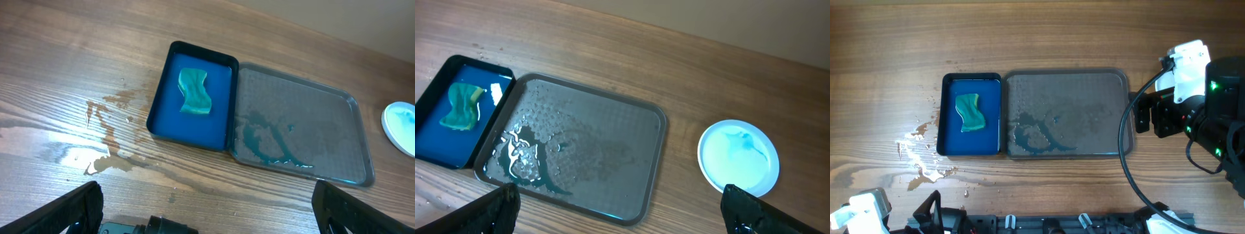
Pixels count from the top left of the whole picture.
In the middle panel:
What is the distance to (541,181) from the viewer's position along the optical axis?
18.79 inches

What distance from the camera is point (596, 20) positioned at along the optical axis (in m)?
0.665

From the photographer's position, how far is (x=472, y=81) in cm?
55.8

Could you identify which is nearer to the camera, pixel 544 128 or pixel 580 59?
pixel 544 128

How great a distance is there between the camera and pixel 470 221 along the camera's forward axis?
2.55 inches

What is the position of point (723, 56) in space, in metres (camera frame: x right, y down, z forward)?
(0.312, -0.182, 0.636)

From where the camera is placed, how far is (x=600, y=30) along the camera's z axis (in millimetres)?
651

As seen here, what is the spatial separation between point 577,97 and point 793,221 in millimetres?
530

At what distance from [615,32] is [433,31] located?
0.543 meters

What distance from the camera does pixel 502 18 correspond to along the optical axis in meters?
0.652

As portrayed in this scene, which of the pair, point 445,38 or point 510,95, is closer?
point 510,95

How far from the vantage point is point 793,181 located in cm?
50.5

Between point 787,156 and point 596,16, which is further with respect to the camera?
point 596,16

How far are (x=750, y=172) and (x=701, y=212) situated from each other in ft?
0.510

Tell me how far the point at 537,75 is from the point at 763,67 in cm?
65.9

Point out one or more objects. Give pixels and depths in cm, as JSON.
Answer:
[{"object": "small white round plate", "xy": [738, 156], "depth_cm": 51.2}]

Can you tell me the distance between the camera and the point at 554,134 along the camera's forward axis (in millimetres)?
519

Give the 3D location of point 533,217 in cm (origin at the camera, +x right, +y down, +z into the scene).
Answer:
(-18.8, 21.7, 45.3)
